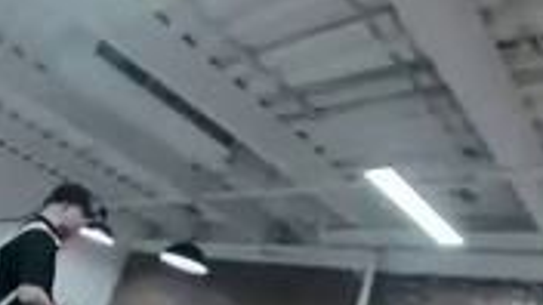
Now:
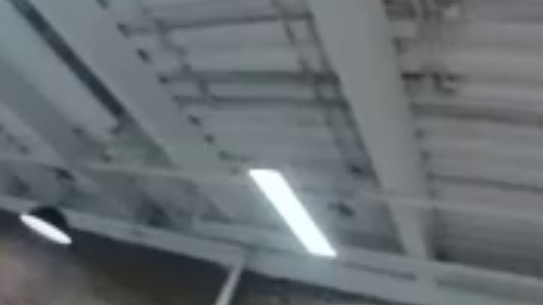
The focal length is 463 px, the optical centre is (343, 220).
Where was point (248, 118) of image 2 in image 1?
[352, 122]
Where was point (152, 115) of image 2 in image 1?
[261, 138]
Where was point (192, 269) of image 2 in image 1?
[328, 279]
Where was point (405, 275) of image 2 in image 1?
[541, 252]
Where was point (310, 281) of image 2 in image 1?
[445, 274]
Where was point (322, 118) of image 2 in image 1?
[425, 107]
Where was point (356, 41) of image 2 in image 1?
[440, 23]
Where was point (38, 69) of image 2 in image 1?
[147, 117]
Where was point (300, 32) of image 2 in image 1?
[385, 26]
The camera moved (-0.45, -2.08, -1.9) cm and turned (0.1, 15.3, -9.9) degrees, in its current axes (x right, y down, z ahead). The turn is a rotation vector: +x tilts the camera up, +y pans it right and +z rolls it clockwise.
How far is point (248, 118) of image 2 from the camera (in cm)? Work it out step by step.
In image 1: (352, 122)
Lens distortion: small
Without the rotation = (352, 122) rotated by (-0.1, -15.3, 9.9) degrees = (244, 112)
Disparity in y = 112 - 118 = -6 px, too small to triangulate
Depth by eye ~ 329.7 cm
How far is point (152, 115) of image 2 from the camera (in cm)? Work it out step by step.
In image 1: (261, 138)
Lens distortion: too large to triangulate
Depth by eye ~ 320.4 cm
